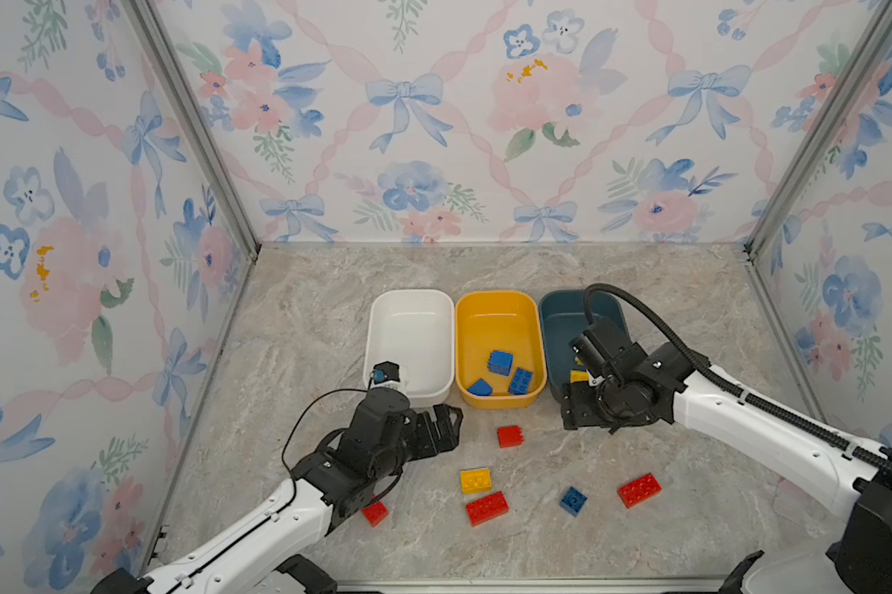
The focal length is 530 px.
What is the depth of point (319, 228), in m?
1.232
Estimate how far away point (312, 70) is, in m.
0.950
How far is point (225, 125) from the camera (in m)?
1.026
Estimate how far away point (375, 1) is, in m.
0.859
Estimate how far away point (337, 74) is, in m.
0.951
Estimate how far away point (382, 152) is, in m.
1.084
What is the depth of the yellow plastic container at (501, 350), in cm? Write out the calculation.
Edge pixels: (501, 291), (501, 408)
Physical span ≈ 24.1 cm
Span in pixels = 408 − 291 = 117 px
Depth = focal length × physical span ÷ span in pixels = 530 × 24.1 ÷ 117 = 109.2 cm
